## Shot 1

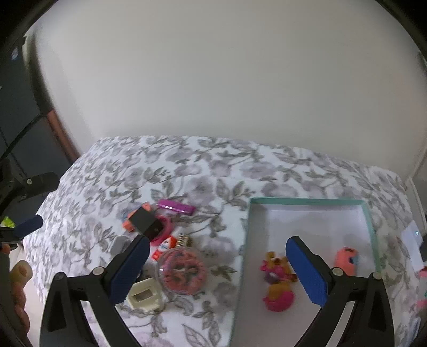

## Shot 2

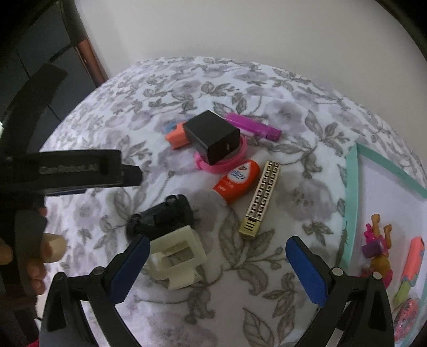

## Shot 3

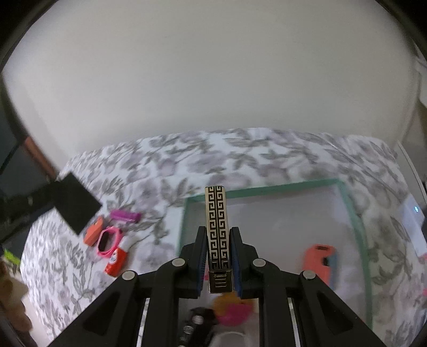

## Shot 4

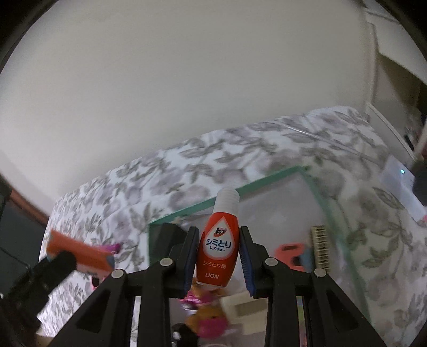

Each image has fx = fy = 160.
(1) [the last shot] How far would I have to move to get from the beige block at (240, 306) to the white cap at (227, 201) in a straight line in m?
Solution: 0.107m.
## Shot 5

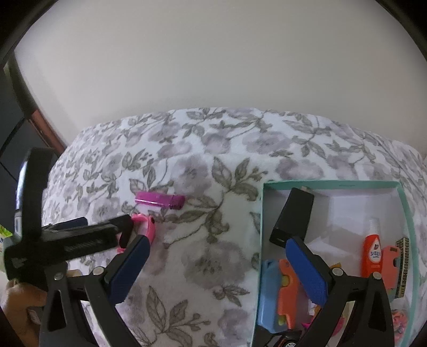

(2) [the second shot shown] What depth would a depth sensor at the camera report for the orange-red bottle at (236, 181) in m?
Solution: 0.154m.
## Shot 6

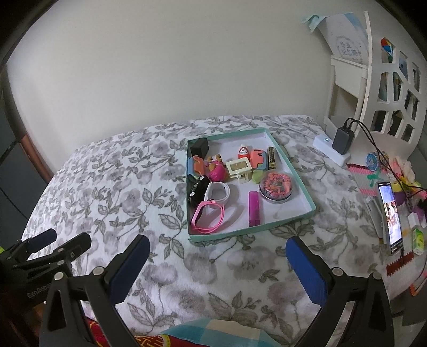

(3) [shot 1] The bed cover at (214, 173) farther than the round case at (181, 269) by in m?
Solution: 0.167m.
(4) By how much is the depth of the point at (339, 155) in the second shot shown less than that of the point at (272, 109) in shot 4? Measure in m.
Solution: 0.140m.
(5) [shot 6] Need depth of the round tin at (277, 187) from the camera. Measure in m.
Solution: 0.303m.
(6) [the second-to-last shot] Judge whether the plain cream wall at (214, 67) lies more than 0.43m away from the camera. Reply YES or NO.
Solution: NO.
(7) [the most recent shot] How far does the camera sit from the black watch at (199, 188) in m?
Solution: 0.318m.
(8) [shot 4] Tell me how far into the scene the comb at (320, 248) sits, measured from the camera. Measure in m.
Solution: 0.140m.
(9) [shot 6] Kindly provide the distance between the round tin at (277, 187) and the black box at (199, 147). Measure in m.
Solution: 0.206m.
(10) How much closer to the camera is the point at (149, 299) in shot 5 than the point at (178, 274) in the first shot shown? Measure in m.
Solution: 0.036m.
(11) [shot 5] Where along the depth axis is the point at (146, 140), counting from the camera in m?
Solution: 0.320m.
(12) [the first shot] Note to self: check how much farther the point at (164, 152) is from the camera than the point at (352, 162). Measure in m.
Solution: 0.130m.
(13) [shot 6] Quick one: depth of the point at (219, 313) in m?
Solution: 0.191m.
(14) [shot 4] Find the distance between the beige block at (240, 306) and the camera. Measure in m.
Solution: 0.129m.
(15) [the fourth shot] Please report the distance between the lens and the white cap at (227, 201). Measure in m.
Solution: 0.125m.
